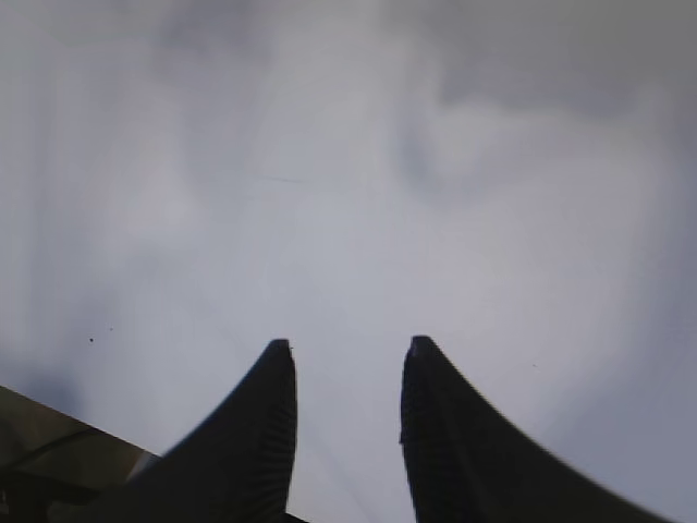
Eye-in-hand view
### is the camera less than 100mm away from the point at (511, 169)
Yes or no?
no

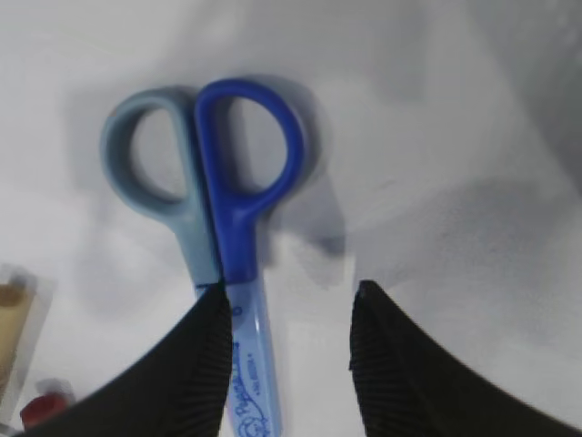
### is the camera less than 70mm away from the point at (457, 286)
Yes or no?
no

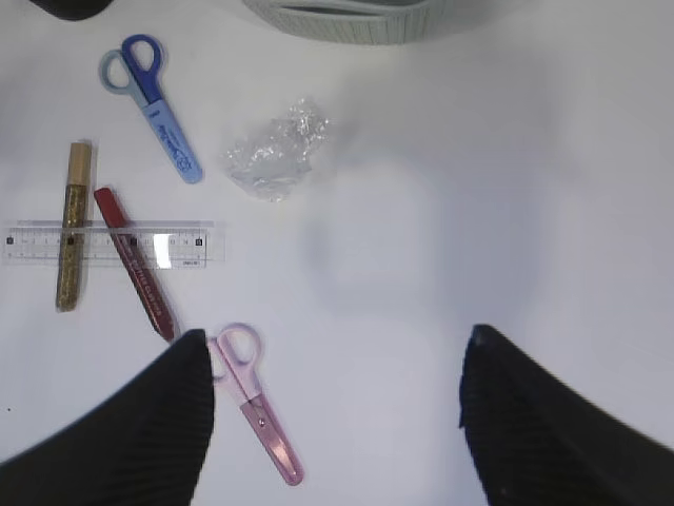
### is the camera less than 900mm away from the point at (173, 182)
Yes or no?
yes

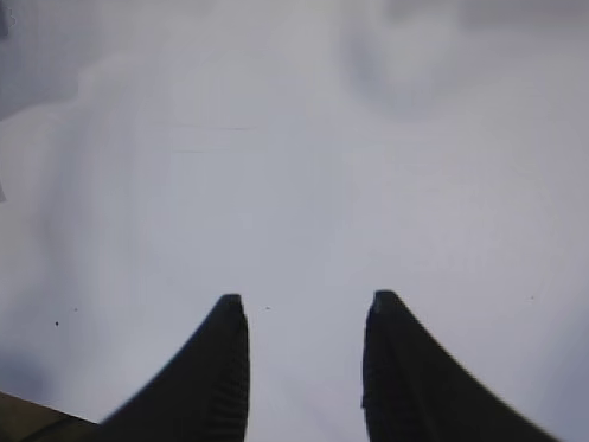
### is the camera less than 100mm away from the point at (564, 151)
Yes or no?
no

